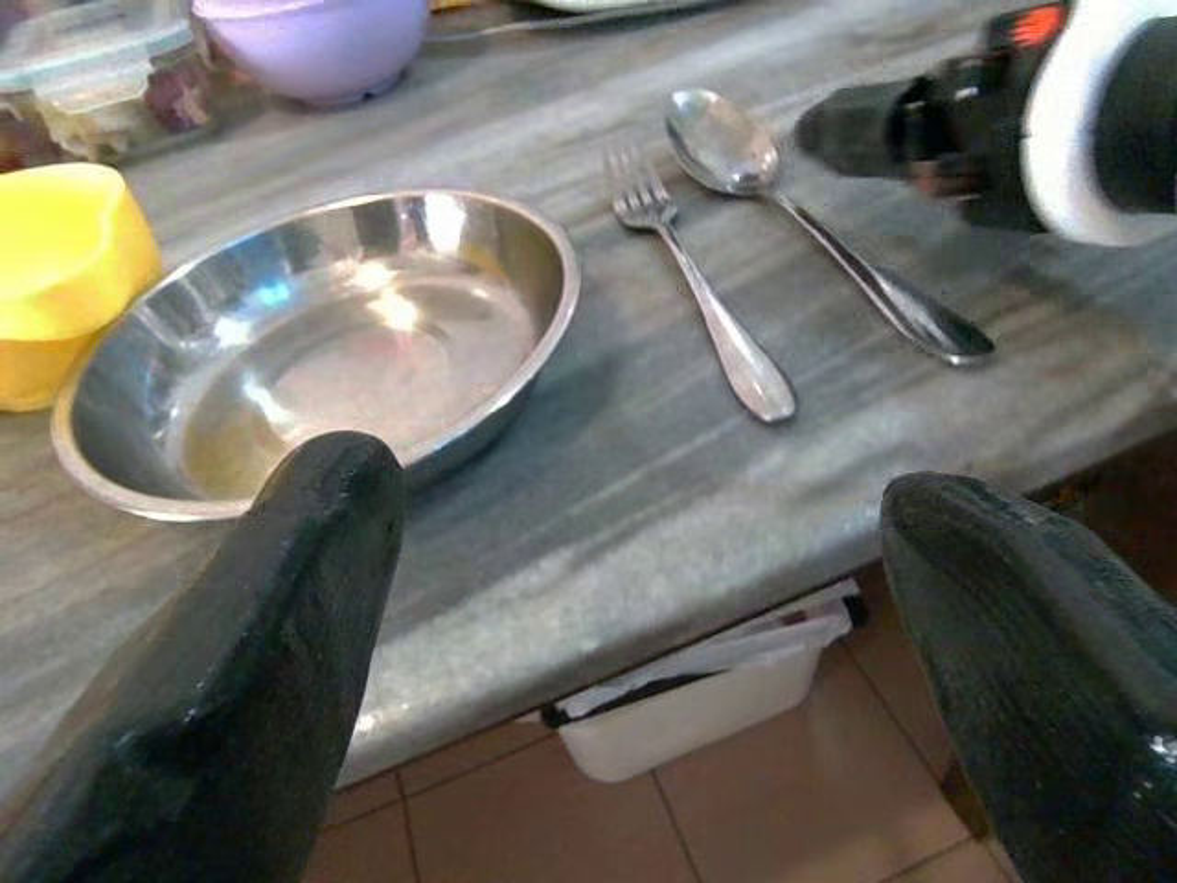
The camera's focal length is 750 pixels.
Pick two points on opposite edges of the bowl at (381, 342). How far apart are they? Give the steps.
True size: about 15.6 cm
Edges: (60, 398), (573, 309)
Size in pixels = sqrt((573 - 60)^2 + (398 - 309)^2) = 521 px
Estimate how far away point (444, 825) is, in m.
0.847
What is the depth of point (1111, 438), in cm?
20.1
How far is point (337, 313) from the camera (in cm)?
26.9
